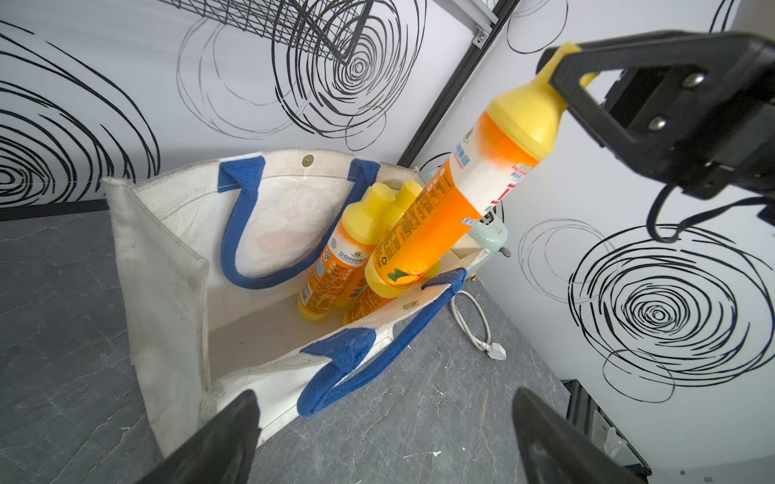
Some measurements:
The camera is 39 centimetres above the table.
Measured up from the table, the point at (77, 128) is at 8 centimetres.
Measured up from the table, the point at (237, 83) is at 16 centimetres.
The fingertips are 30 centimetres off the table.
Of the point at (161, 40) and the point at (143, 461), the point at (143, 461) is lower.
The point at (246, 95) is 15 centimetres above the table.
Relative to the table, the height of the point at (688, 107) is 42 centimetres.
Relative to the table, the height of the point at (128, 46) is 18 centimetres.
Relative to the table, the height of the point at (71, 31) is 18 centimetres.
